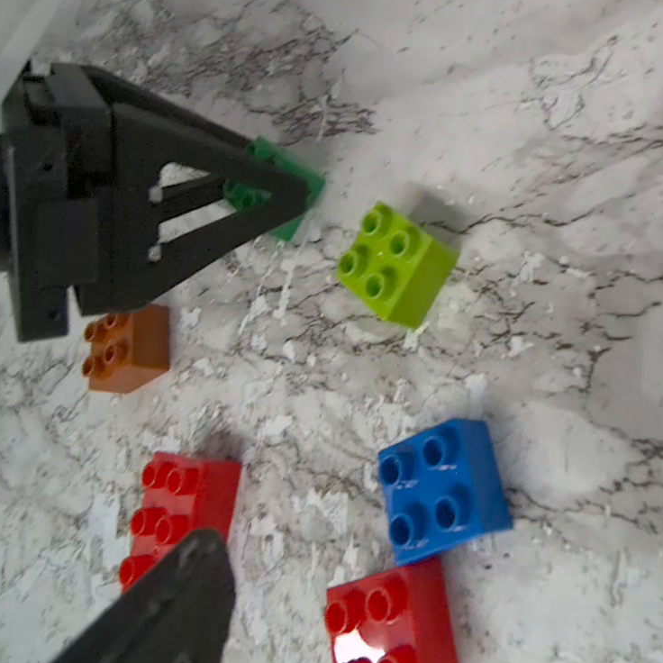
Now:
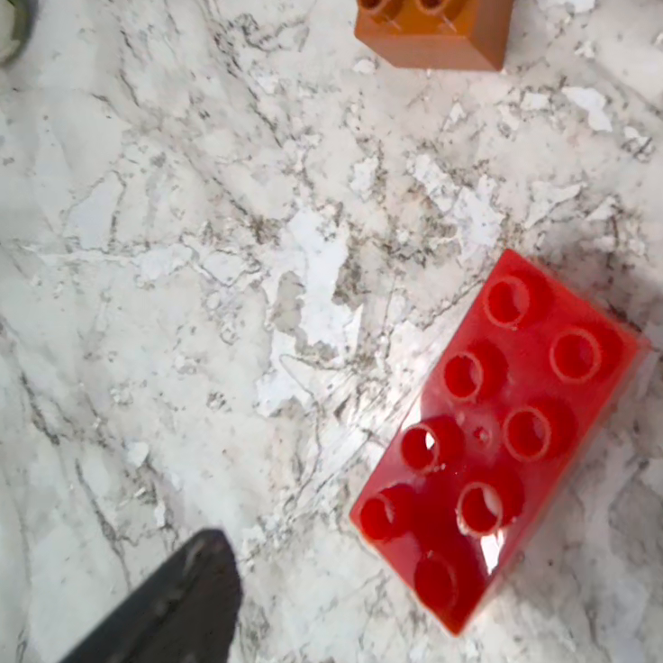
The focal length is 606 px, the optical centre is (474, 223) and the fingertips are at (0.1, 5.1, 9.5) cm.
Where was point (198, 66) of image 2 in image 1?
[39, 447]
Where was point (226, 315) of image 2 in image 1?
[67, 585]
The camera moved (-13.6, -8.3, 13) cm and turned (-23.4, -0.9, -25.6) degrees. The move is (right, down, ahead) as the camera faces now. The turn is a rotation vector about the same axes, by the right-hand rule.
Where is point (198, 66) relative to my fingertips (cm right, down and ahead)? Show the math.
Match in image 1: (39, 447)
Lens distortion: small
Without the rotation = (39, 447) rotated by (23.4, 0.9, 25.6) degrees = (54, -5)
Parallax in x = 54 - 198 = -144 px
Pixels from centre = 54 - 474 = -420 px
Depth = (focal length * move right - pixels from centre * move ahead) / parallax = (606 * (-13.6) - (-420) * 13) / (-144) = (-8241.6 - (-5460)) / (-144) = -2781.6 / (-144) = 19.3 cm
Right of the camera ≈ -8.8 cm
Down from the camera ≈ -4.7 cm
From the fingertips = (right, down, depth) - fingertips = (-8.8, -4.7, 19.3) - (0.1, 5.1, 9.5) = (-8.9, -9.8, 9.8) cm
Between the fingers? no
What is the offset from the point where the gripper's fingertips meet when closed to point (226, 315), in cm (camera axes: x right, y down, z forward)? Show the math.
Match in image 1: (67, 585)
Lens distortion: small, but non-square pixels can throw off triangulation
Estimated depth ≈ 17.5 cm
Right of the camera ≈ -7.2 cm
Down from the camera ≈ 2.5 cm
From the fingertips = (right, down, depth) - fingertips = (-7.2, 2.5, 17.5) - (0.1, 5.1, 9.5) = (-7.3, -2.6, 8.0) cm
Between the fingers? no
